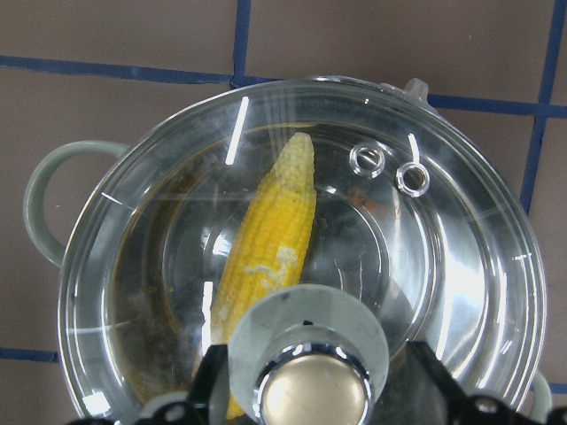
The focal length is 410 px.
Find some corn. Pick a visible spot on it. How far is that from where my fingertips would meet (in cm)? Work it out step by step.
Where the fingertips would meet: pixel (315, 360), depth ~ 16.0 cm
Corn: pixel (267, 257), depth ~ 23.8 cm
Ahead = object depth - fingertip depth = 23.8 - 16.0 = 7.8 cm
Right of the fingertips ~ -2.2 cm
Down from the fingertips ~ -3.2 cm
Distance = sqrt(ahead**2 + right**2 + down**2) = sqrt(7.8**2 + (-2.2)**2 + (-3.2)**2) = 8.7 cm
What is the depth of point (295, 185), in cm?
23.7
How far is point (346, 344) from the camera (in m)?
0.150
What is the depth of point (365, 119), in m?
0.201
